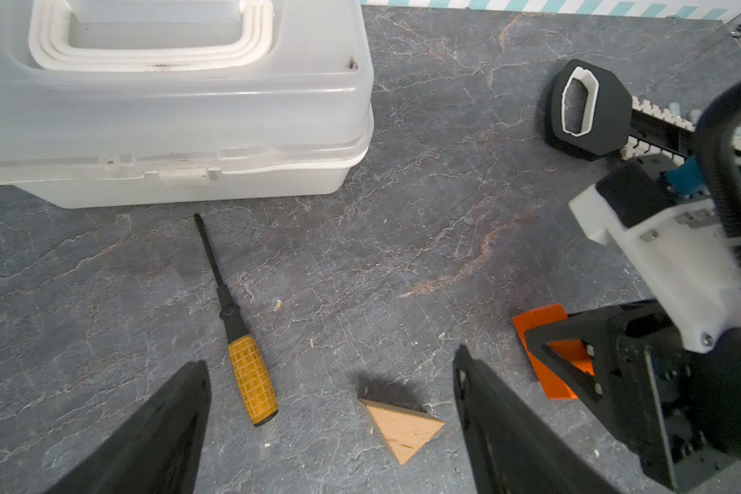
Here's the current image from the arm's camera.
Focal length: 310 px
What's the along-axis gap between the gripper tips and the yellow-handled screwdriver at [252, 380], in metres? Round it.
About 0.08 metres
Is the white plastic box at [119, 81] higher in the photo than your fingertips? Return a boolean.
True
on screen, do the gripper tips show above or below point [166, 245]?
Below
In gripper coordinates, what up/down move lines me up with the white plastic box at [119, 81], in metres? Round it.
0.07 metres up
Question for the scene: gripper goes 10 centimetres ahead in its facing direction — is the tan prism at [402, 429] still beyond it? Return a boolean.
False
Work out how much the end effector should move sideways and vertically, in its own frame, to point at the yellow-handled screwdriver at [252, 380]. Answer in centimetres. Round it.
5 centimetres to the left, 11 centimetres down
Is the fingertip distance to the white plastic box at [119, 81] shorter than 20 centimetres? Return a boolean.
True
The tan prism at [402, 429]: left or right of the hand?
Right
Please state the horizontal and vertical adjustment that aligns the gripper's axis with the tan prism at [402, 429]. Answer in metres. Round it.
0.05 metres to the right, 0.13 metres down
